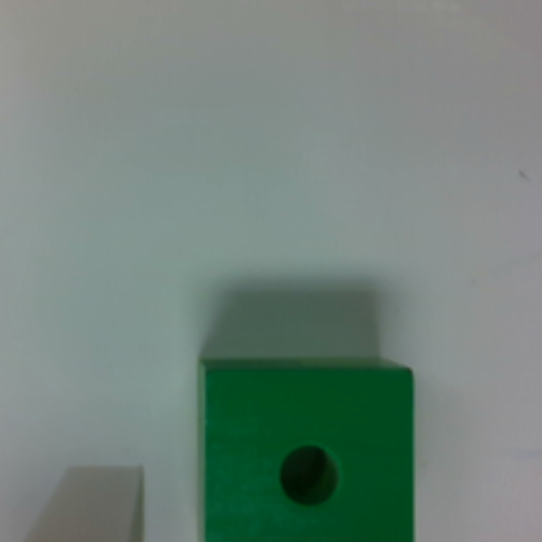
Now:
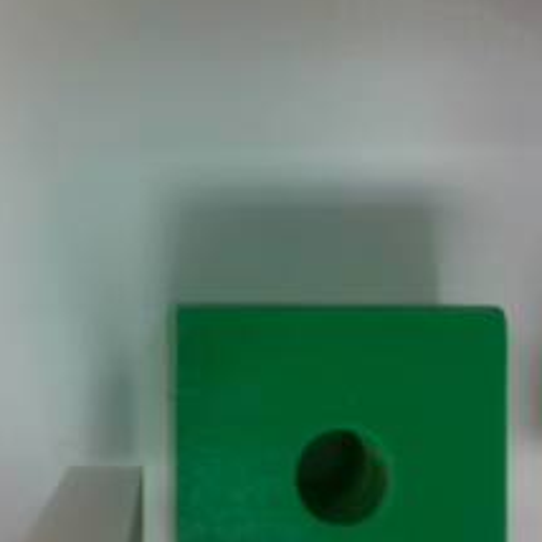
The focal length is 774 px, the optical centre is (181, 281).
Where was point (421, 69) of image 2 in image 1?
[369, 199]
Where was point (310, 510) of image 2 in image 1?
[289, 496]
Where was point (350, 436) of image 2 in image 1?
[317, 449]
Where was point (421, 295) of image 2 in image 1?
[369, 351]
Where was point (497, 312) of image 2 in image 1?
[408, 371]
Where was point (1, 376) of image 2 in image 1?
[87, 406]
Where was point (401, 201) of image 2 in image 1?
[355, 288]
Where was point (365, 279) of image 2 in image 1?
[331, 341]
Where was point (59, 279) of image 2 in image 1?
[125, 342]
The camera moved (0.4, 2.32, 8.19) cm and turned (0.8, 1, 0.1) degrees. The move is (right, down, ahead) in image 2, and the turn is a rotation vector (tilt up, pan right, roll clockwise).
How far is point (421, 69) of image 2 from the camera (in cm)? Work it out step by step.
Same point in image 1: (369, 199)
Lens distortion: small
Without the rotation = (369, 199) rotated by (-0.8, -1, -0.1) degrees = (354, 210)
Parallax in y = 210 - 69 = 141 px
Pixels from centre = 210 - 281 = -71 px
Depth = (focal length * move down - pixels from centre * move ahead) / parallax = (774 * 2.32 - (-71) * 8.19) / 141 = (1795.68 - (-581.49)) / 141 = 2377.17 / 141 = 16.9 cm
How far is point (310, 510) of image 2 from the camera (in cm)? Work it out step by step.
Same point in image 1: (289, 496)
Lens distortion: small
Without the rotation = (289, 496) rotated by (-0.8, -1, -0.1) degrees = (276, 507)
Parallax in x = 276 - 310 = -34 px
Pixels from centre = 276 - 181 = 95 px
Depth = (focal length * move right - pixels from centre * move ahead) / parallax = (774 * 0.4 - 95 * 8.19) / (-34) = (309.6 - 778.05) / (-34) = -468.45 / (-34) = 13.8 cm
